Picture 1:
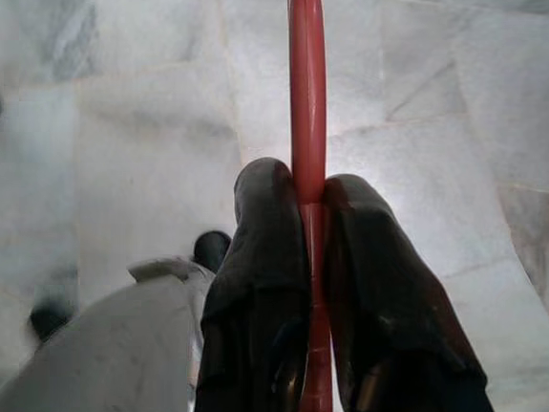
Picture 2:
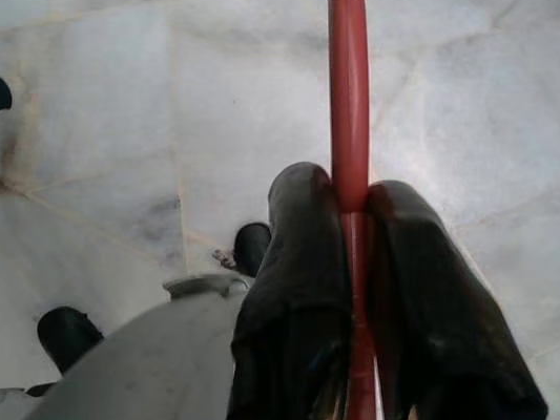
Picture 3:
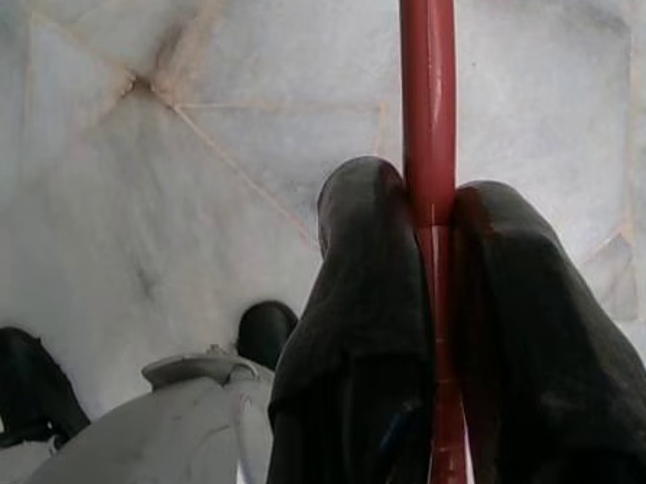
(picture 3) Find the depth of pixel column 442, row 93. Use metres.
0.086 m
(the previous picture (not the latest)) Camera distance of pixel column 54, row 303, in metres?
0.632 m
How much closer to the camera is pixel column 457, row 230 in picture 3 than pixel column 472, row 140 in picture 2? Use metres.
0.579 m
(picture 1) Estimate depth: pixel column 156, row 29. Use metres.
0.628 m
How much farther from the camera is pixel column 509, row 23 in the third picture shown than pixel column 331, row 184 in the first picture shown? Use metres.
0.545 m
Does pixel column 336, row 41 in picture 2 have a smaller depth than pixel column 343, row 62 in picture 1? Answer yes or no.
Yes
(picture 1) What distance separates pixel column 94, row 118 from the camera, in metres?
0.622 m
